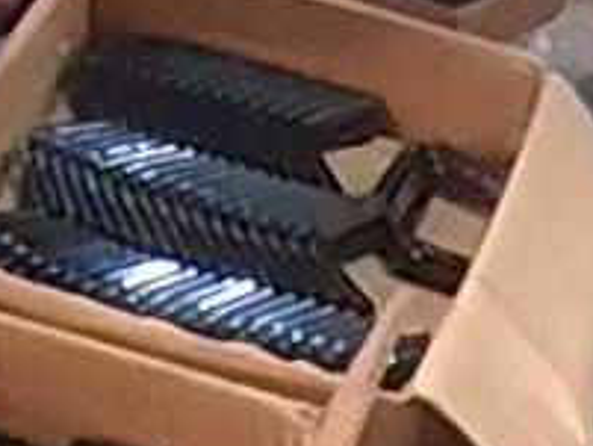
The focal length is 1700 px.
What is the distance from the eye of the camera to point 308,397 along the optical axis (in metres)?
0.860

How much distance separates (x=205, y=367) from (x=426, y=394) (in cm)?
11.6

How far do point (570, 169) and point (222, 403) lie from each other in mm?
265

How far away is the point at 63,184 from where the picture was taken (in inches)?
43.03

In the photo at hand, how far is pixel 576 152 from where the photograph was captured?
1.019m

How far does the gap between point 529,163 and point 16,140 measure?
32.4 centimetres

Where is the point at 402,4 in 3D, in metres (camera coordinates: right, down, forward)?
(0.070, -0.143, 1.132)

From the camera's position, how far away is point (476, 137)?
1.104 m

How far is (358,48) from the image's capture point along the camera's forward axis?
3.643 ft

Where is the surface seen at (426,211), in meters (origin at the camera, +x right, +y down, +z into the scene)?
(0.081, -0.007, 1.069)

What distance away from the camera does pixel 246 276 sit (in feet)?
3.422

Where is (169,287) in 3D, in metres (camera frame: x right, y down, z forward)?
(-0.077, 0.039, 1.023)

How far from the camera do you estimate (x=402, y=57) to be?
3.625 feet

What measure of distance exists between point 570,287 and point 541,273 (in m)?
0.037

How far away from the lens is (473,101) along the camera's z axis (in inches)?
43.07

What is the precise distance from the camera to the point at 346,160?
1099mm
